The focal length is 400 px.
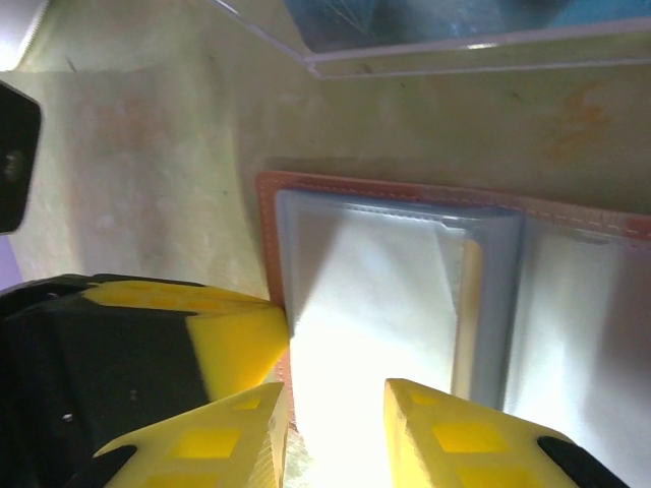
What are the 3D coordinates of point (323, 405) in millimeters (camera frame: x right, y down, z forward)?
(-1, 54, 133)

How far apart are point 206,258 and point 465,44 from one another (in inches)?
5.30

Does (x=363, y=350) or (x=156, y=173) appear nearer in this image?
(x=363, y=350)

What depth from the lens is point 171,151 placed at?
0.17 m

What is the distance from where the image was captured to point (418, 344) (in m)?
0.10

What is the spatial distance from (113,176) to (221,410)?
18.4 centimetres

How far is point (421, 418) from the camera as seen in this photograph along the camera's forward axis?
70 mm

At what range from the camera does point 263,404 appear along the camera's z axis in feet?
0.26

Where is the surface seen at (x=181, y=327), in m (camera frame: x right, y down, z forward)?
(-0.040, 0.023, 0.108)

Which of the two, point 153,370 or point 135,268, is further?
point 135,268

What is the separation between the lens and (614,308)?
7.8 centimetres

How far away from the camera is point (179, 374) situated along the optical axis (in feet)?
0.36

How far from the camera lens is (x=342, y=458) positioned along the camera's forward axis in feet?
0.44

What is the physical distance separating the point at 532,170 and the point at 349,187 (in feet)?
0.16

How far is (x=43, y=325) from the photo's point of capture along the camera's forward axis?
0.330 feet

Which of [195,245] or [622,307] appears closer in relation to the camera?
[622,307]

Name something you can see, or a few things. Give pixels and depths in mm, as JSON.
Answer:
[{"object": "tan strip", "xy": [470, 305], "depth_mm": 85}]
